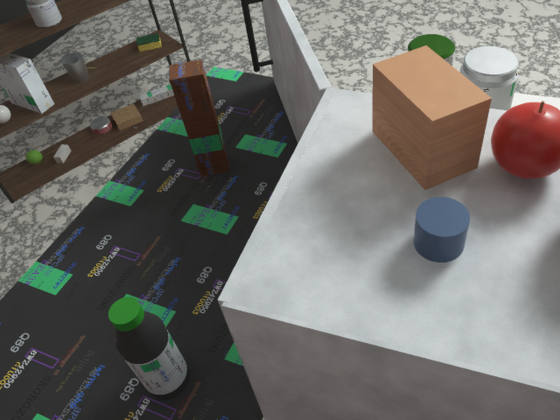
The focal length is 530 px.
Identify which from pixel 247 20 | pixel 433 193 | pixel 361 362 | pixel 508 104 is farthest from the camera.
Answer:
pixel 247 20

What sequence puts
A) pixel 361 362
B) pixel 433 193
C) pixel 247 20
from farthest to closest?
1. pixel 247 20
2. pixel 433 193
3. pixel 361 362

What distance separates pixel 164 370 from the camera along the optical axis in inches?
22.44

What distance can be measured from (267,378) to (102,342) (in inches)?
11.22

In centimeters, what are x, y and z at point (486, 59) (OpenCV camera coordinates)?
(30.5, -22.4, 77.3)

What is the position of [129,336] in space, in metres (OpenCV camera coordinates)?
(-0.145, 0.122, 0.524)

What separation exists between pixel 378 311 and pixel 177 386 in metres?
0.31

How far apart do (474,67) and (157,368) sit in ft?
1.93

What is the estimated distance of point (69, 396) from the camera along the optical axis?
2.071ft

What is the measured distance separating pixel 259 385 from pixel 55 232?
5.558 ft

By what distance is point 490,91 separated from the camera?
76.2 cm

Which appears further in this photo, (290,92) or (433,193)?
(290,92)

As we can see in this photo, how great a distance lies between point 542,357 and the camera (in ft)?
1.12

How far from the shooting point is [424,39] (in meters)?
0.84

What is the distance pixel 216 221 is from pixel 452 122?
44.8 centimetres

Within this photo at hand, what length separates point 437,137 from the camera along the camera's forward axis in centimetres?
41.3

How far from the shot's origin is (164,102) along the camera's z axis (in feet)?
8.02

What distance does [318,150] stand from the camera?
50.5cm

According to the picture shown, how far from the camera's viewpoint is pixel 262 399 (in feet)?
1.72

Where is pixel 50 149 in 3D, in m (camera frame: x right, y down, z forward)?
(-0.967, -0.257, 2.317)

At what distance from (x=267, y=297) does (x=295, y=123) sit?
0.49 metres
